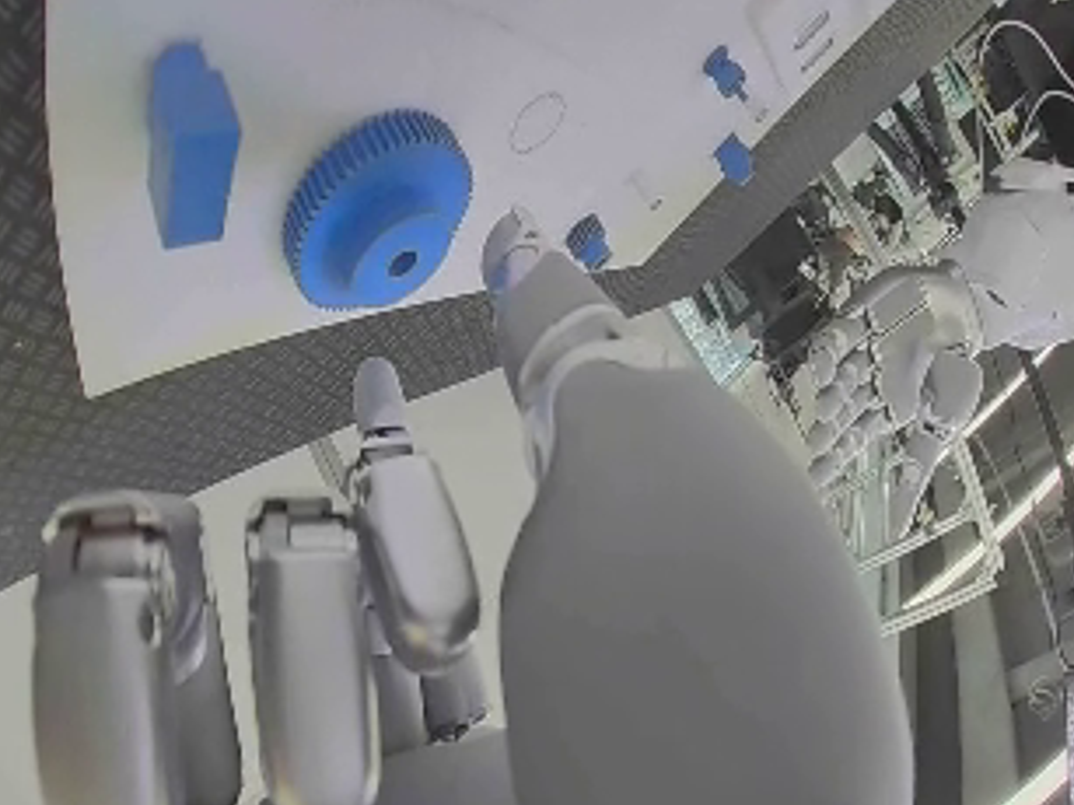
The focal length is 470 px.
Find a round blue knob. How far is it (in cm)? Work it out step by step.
Location: (379, 211)
Endpoints: (292, 270), (464, 156)
Size in pixels = √((464 - 292)² + (270 - 156)²) = 206 px
Real size ≈ 5.8 cm
Depth = focal length · real size / size in pixels = 470 · 5.8 / 206 = 13.2 cm
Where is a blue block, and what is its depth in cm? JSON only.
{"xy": [194, 124], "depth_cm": 6.1}
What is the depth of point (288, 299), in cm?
15.4
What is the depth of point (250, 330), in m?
0.154
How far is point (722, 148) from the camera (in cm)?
26.8
